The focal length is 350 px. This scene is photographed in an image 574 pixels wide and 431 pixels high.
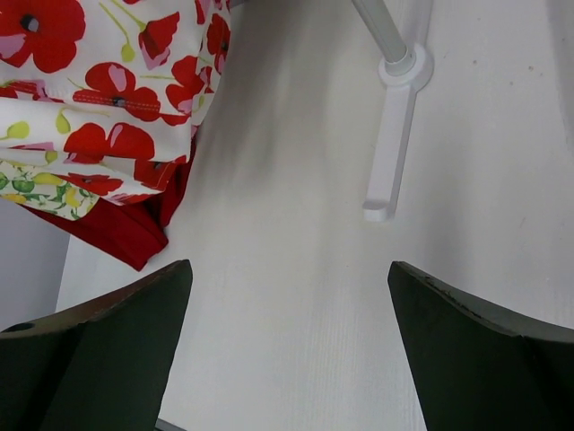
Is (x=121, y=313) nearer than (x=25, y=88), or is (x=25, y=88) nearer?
(x=121, y=313)

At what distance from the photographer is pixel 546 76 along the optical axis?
343mm

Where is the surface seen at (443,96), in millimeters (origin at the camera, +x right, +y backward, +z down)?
(175, -394, -138)

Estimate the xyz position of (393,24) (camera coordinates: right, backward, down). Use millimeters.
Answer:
(108, -354, -197)

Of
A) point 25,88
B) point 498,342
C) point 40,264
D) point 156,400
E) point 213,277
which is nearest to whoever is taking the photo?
point 498,342

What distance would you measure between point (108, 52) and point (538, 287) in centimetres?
39.1

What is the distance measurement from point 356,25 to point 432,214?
28.1 cm

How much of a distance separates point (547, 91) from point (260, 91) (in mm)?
368

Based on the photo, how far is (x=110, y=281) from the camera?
0.684 m

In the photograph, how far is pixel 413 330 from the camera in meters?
0.118

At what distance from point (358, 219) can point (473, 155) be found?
0.139m

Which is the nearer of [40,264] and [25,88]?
[25,88]

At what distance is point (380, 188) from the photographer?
0.396 metres

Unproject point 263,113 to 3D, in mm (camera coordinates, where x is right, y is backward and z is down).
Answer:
(-35, -535, -159)

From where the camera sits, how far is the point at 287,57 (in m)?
0.533

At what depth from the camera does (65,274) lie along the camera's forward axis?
78.2 centimetres

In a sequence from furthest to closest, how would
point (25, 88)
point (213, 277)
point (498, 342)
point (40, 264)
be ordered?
1. point (40, 264)
2. point (213, 277)
3. point (25, 88)
4. point (498, 342)

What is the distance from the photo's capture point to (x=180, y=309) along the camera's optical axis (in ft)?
0.428

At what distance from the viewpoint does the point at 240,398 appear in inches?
18.00

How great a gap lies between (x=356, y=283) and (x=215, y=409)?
0.260m

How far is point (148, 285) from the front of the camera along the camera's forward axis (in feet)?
0.345

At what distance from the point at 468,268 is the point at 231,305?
0.302 metres

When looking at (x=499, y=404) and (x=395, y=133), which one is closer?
(x=499, y=404)
